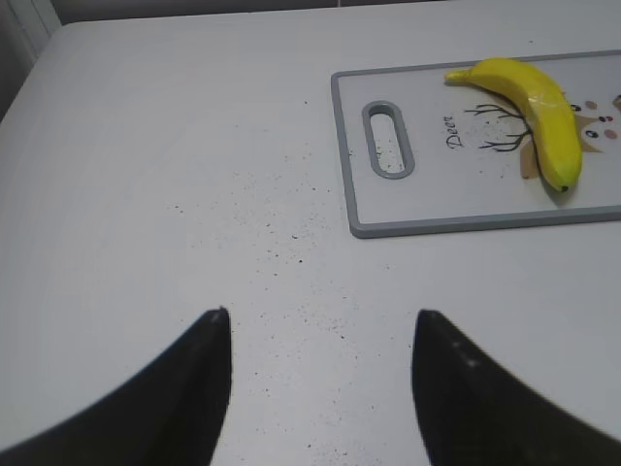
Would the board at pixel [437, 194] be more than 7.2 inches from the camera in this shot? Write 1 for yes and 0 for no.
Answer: 1
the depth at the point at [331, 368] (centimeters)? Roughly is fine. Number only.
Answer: 34
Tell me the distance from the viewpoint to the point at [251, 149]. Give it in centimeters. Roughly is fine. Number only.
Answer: 48
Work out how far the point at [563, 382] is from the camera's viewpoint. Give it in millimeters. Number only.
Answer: 326
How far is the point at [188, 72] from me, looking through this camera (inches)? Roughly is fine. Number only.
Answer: 22
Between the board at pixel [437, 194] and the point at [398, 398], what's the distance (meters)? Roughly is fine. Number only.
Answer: 0.18
